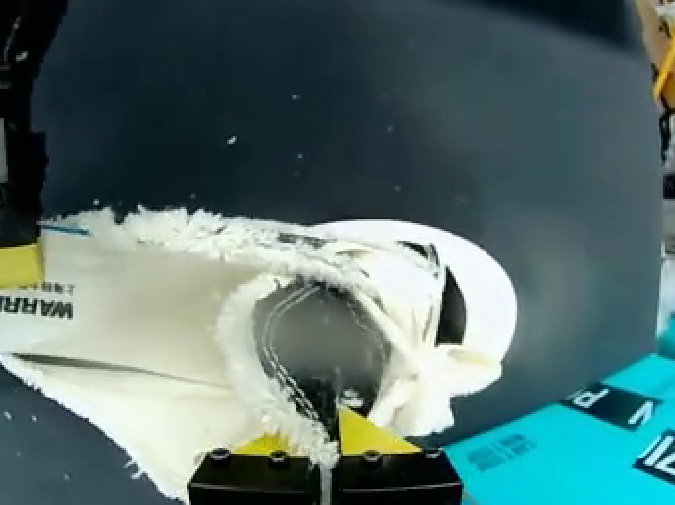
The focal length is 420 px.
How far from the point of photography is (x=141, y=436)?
12.1 centimetres

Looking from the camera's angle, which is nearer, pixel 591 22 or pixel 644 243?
pixel 591 22

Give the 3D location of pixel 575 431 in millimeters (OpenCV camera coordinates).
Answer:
(169, 125, 242)

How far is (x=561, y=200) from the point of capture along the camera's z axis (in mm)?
273

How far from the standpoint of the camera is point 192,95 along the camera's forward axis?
19.7cm

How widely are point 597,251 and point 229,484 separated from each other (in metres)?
0.319

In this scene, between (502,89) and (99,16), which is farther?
(502,89)

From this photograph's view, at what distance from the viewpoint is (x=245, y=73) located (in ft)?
0.669

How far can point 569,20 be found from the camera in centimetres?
27.0

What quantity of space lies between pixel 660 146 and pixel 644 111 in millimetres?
42

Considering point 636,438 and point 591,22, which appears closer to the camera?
point 636,438

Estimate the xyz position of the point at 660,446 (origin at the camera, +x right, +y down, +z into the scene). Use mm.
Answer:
(214, 126, 191)

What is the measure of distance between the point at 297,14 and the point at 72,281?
0.183 metres

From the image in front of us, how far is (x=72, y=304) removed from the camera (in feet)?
0.378

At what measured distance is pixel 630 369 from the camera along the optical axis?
30.9 centimetres

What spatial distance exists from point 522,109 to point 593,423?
23.0 centimetres

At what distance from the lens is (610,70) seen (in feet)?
0.944

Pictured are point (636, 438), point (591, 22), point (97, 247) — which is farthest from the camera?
point (591, 22)

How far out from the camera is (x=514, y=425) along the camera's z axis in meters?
0.269

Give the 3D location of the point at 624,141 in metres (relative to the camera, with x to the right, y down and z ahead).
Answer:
(0.253, -0.100, 0.296)

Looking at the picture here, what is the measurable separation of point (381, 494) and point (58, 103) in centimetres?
22.6

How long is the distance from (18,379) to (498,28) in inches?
14.88

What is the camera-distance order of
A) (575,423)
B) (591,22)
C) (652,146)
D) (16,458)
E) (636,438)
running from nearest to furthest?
(16,458)
(636,438)
(575,423)
(591,22)
(652,146)
